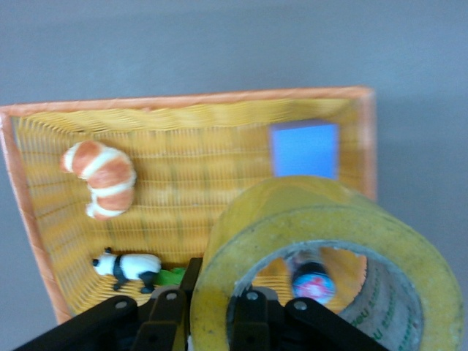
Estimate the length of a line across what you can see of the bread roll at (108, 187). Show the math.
True span ≈ 9.5 cm
Opposite edges: (82, 142), (123, 212)
Span in pixels = sqrt((123 - 82)^2 + (212 - 142)^2) = 81 px
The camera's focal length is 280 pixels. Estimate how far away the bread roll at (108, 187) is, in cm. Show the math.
Distance from the camera = focal length * true span / span in pixels = 280 * 9.5 / 81 = 32.8 cm
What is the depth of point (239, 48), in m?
0.333
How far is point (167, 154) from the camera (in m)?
0.363
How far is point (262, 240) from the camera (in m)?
0.110
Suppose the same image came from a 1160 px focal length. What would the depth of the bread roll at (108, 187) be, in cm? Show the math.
Distance from the camera = focal length * true span / span in pixels = 1160 * 9.5 / 81 = 136.0 cm
